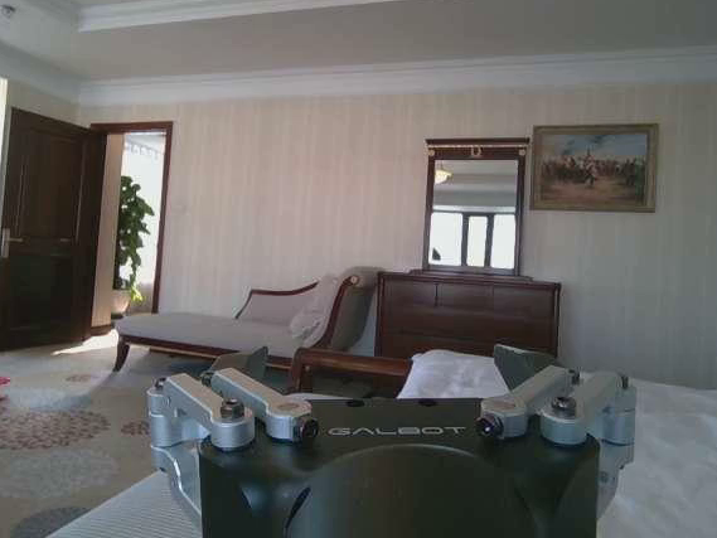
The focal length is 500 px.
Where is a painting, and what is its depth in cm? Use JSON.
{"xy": [586, 166], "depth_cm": 343.5}
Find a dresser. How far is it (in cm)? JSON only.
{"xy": [455, 311], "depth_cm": 317.7}
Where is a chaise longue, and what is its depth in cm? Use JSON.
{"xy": [323, 314], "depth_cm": 324.3}
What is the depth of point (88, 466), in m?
2.084
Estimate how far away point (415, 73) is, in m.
3.829
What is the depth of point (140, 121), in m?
4.535
